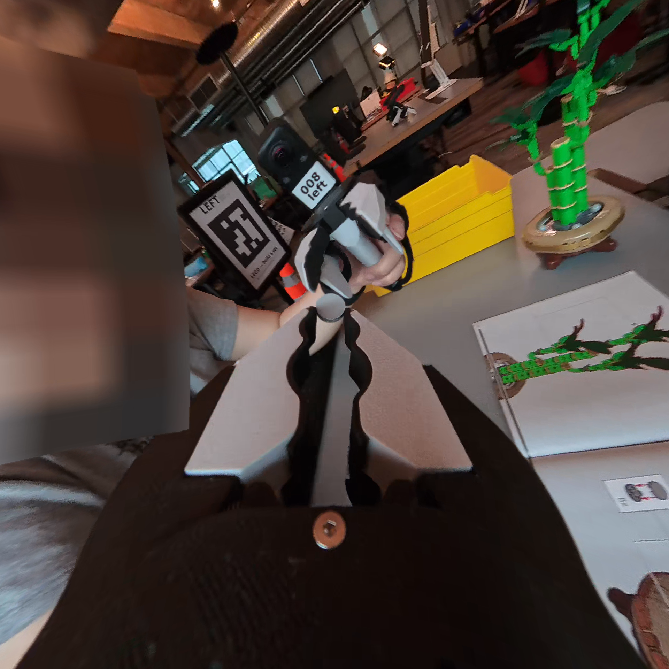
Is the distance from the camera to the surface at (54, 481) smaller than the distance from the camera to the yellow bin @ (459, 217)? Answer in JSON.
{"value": true}

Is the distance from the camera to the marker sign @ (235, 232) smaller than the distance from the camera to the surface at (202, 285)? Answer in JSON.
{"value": true}

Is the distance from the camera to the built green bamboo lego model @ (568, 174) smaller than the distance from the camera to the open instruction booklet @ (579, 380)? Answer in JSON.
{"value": false}

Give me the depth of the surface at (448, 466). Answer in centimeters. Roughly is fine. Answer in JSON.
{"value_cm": 6}

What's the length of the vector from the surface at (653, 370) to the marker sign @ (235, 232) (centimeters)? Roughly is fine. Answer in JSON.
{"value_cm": 88}

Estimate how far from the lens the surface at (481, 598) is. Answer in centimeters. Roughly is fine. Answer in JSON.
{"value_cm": 4}

